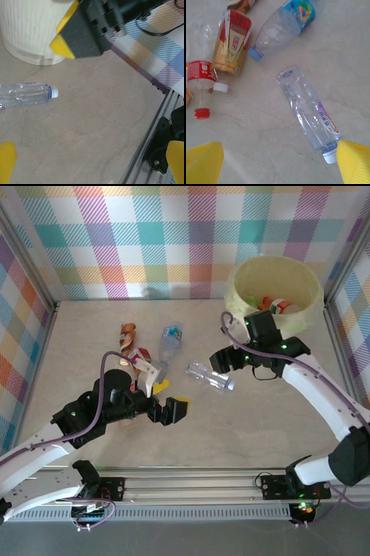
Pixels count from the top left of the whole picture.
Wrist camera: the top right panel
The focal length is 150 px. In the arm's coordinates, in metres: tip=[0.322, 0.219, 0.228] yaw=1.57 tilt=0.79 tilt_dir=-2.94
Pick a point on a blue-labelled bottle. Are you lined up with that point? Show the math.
Blue-labelled bottle: pixel (288, 21)
Spot straight below the gripper: (301, 143)
Gap right in the image ≈ -0.008 m
Gap up in the image ≈ 0.237 m
Image right, in the arm's axes = (cos(yaw), sin(yaw)) = (cos(1.57), sin(1.57)) = (0.001, 1.000)
Image up, in the arm's axes = (-sin(yaw), cos(yaw)) = (-1.000, 0.001)
Move = gap right × image right + gap up × image up = -0.008 × (0.001, 1.000) + 0.237 × (-1.000, 0.001) = (-0.237, -0.008) m
New position = tip + move = (0.322, 0.219) + (-0.237, -0.008) = (0.085, 0.211) m
Distance to move = √((-0.237)² + (-0.008)²) = 0.237 m
Lined up (within 0.02 m)? 0.237 ≥ 0.02, so no
